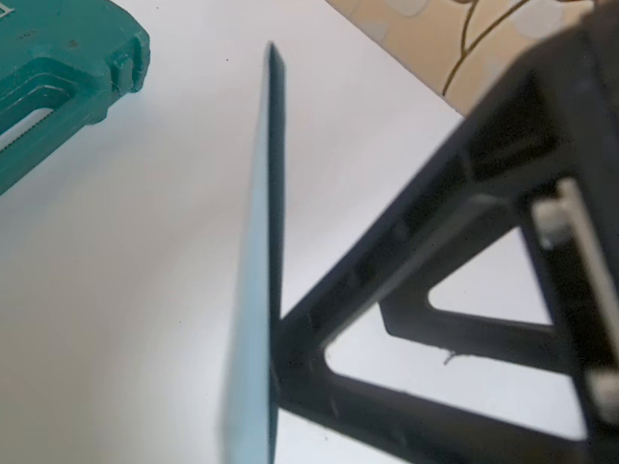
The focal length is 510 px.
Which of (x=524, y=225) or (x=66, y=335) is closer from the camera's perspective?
(x=524, y=225)

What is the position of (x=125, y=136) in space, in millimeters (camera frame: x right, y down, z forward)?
(-141, -68, 372)

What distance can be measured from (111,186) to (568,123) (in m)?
0.320

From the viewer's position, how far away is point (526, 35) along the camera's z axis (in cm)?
55.4

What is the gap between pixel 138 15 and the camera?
45.5 centimetres

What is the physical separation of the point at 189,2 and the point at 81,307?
32.7 centimetres

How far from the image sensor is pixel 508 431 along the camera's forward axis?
105 millimetres

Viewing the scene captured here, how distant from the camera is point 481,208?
3.95 inches

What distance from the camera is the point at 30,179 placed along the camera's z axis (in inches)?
12.76

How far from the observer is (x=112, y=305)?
0.984 ft

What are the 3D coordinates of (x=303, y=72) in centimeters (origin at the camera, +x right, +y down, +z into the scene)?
(-0.8, -14.6, 49.1)

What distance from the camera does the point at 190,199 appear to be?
1.191ft

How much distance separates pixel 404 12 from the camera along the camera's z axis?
62.3 centimetres

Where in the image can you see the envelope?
(256, 324)

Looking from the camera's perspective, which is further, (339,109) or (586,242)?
(339,109)

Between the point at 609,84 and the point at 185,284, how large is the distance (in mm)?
284

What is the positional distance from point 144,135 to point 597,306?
35.1 cm
